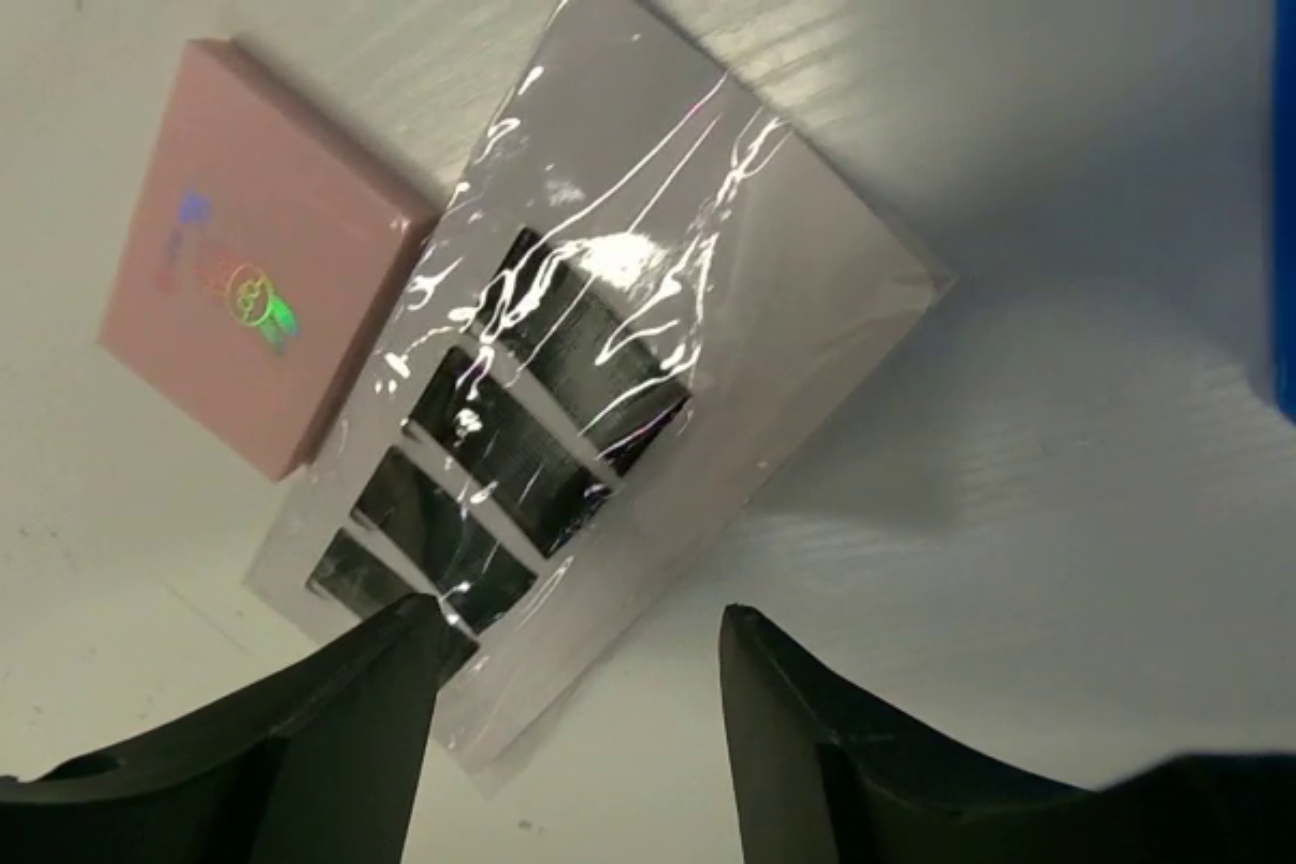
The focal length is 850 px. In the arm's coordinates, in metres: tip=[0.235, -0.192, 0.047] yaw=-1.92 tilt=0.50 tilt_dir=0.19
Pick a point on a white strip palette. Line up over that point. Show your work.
White strip palette: at (568, 411)
Where the gripper would land: (626, 531)
Offset right in the picture ~ -0.011 m
Offset up in the picture ~ 0.026 m
Picture right, in the arm's axes = (cos(yaw), sin(yaw)) = (cos(-1.92), sin(-1.92)) = (-0.342, -0.940)
Picture up, in the arm's axes = (-sin(yaw), cos(yaw)) = (0.940, -0.342)
Move = offset right * picture right + offset up * picture up = -0.011 * (-0.342, -0.940) + 0.026 * (0.940, -0.342) = (0.028, 0.001) m
New position = tip + move = (0.235, -0.192) + (0.028, 0.001) = (0.263, -0.191) m
Length of the move = sqrt(0.028**2 + 0.001**2) = 0.028 m
Lined up already (within 0.02 m)? 0.028 >= 0.02, so no
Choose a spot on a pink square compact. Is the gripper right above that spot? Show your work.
Pink square compact: at (267, 258)
Where the gripper would land: (626, 531)
Offset right in the picture ~ -0.071 m
Offset up in the picture ~ 0.055 m
Picture right, in the arm's axes = (cos(yaw), sin(yaw)) = (cos(-1.92), sin(-1.92)) = (-0.342, -0.940)
Picture up, in the arm's axes = (-sin(yaw), cos(yaw)) = (0.940, -0.342)
Move = offset right * picture right + offset up * picture up = -0.071 * (-0.342, -0.940) + 0.055 * (0.940, -0.342) = (0.076, 0.048) m
New position = tip + move = (0.235, -0.192) + (0.076, 0.048) = (0.311, -0.144) m
Length of the move = sqrt(0.076**2 + 0.048**2) = 0.090 m
Lined up (within 0.02 m)? 0.090 >= 0.02, so no
